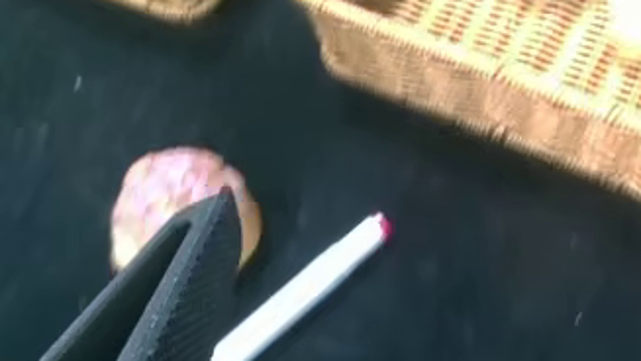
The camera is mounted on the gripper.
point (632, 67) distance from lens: 34.4 centimeters.
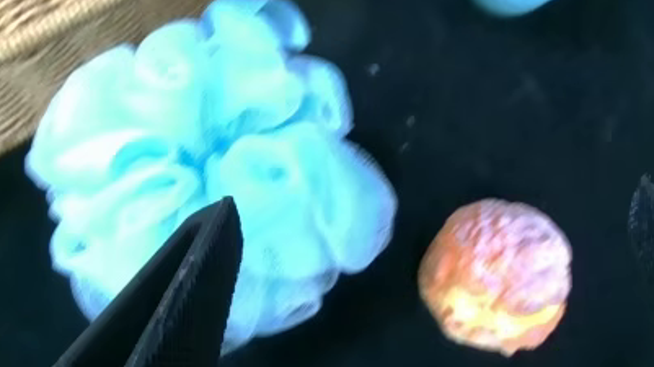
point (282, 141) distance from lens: 19.7 centimeters.
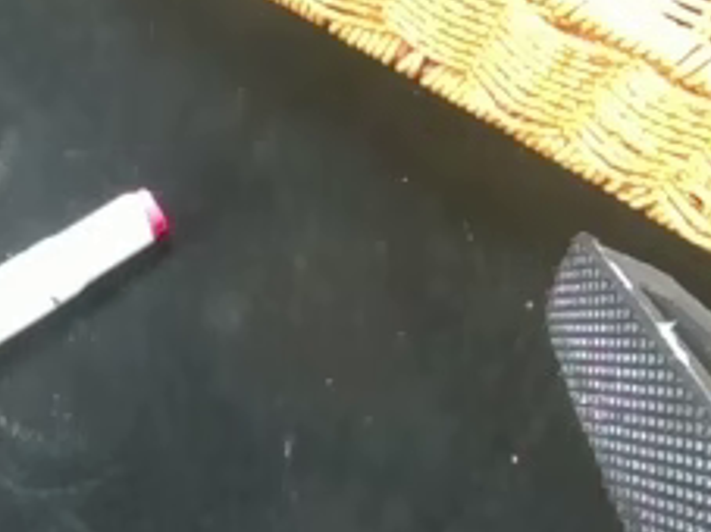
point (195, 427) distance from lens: 26.8 centimeters.
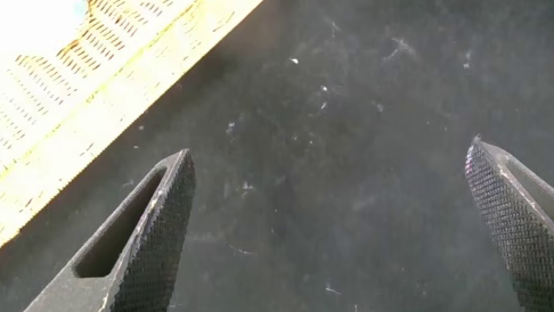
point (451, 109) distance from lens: 30.1 centimeters.
